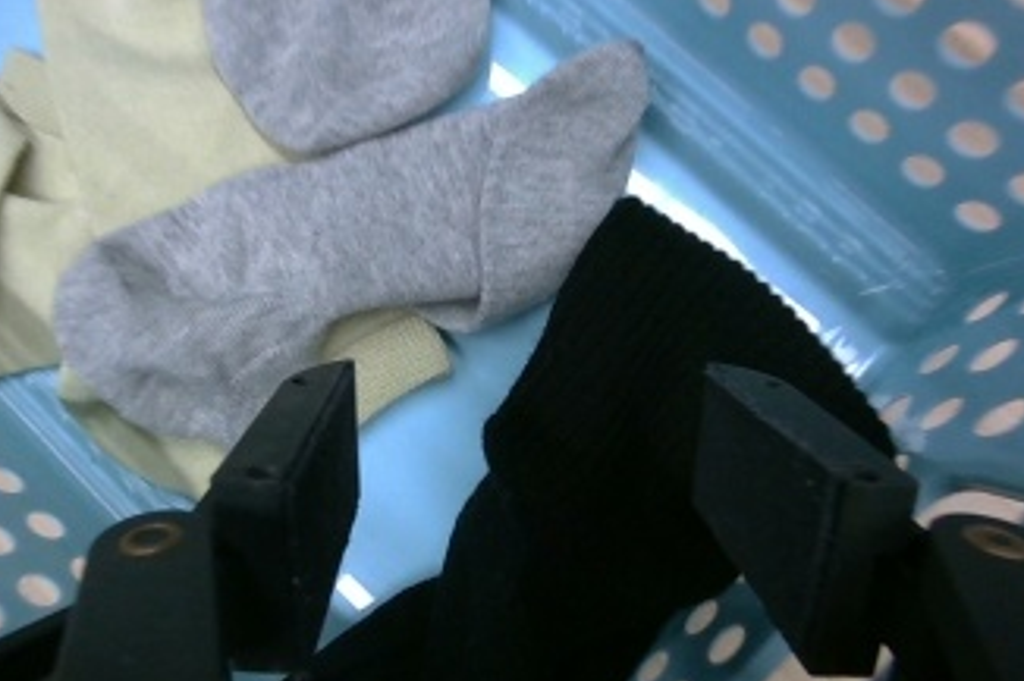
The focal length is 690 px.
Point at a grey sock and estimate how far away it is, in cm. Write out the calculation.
Position in the image: (438, 221)
Edges: (81, 379), (635, 125)
Size in pixels = sqrt((635 - 81)**2 + (379 - 125)**2) = 609 px
Actual size ~ 13.9 cm
Distance from the camera = focal length * actual size / size in pixels = 690 * 13.9 / 609 = 15.7 cm
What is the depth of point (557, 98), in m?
0.159
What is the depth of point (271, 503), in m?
0.070
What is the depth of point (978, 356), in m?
0.134
